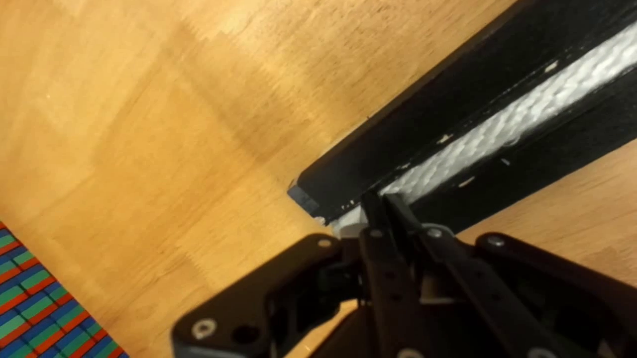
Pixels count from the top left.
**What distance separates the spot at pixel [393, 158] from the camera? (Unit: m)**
approx. 0.172 m

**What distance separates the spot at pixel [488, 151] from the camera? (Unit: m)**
approx. 0.160 m

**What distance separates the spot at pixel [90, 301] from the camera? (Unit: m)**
approx. 0.337 m

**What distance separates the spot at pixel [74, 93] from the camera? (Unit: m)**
approx. 0.261 m

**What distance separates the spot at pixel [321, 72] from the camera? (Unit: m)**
approx. 0.207 m

